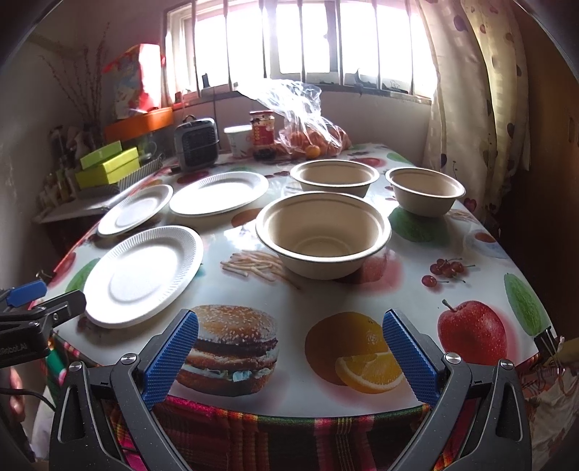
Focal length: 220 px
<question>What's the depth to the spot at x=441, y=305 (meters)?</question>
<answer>Around 0.172 m</answer>
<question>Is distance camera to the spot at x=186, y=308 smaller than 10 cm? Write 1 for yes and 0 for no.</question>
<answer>0</answer>
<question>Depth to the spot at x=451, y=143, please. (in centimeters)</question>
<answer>Around 46.4 cm</answer>
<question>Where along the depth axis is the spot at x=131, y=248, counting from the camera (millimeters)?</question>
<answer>Around 265 mm</answer>
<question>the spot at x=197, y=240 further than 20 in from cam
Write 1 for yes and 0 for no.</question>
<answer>0</answer>
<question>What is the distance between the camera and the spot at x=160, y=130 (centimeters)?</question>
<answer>Around 68.4 cm</answer>
